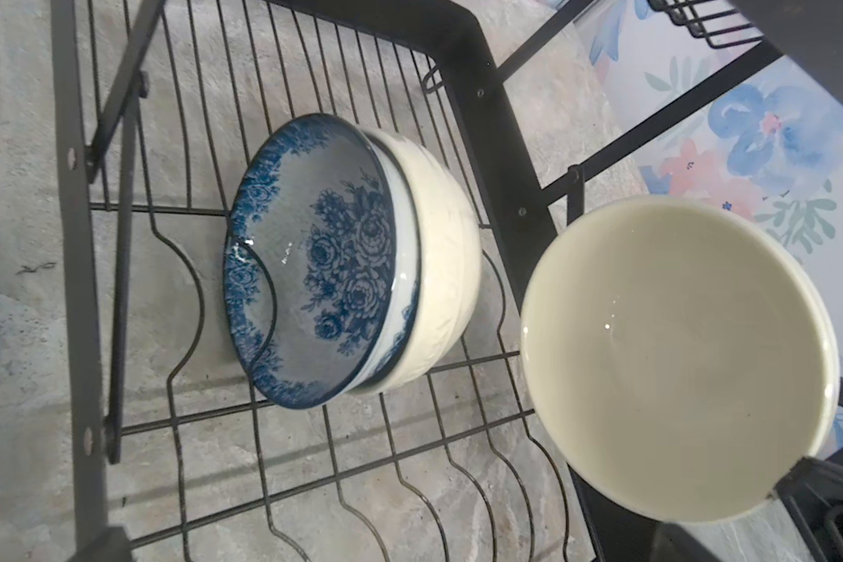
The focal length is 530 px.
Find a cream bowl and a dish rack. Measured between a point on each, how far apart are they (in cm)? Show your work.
Cream bowl: pixel (680, 351), depth ≈ 21.5 cm
Dish rack: pixel (225, 27), depth ≈ 33.9 cm
Gap across the image ≈ 28.4 cm
Depth gap = 33.9 - 21.5 = 12.4 cm
Total distance = sqrt(gap across the image^2 + depth gap^2) = sqrt(28.4^2 + 12.4^2) = 31.0 cm
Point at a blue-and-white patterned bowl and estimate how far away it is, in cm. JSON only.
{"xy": [319, 292], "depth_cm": 27.1}
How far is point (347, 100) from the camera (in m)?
0.384
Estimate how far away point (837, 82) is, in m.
0.170
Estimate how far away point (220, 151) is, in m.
0.303
